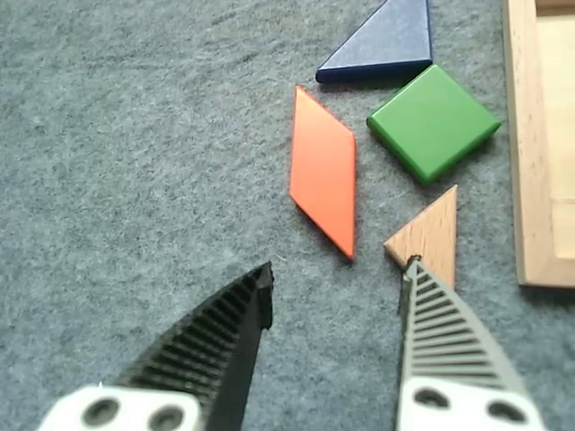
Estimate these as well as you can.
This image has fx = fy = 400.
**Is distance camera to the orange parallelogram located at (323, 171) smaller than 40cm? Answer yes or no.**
yes

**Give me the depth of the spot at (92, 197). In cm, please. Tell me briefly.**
18.9cm, roughly.

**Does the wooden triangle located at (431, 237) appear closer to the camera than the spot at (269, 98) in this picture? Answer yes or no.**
yes

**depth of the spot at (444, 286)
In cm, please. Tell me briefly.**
Approximately 10.7cm.

